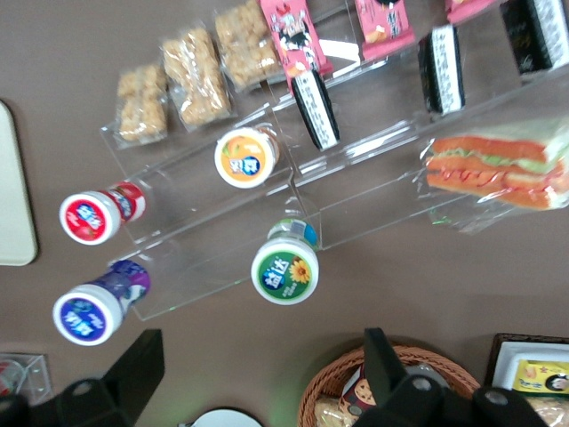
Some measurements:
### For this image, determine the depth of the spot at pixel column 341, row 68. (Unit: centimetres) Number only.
44.6

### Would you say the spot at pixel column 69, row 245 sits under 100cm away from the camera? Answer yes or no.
yes

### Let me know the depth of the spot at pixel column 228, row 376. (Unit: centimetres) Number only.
59.1

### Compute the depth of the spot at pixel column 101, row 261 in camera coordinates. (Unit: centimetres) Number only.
55.4

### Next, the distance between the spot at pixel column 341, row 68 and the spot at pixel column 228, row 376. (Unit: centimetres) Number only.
52.4

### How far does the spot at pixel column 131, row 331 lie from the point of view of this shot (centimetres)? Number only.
58.3

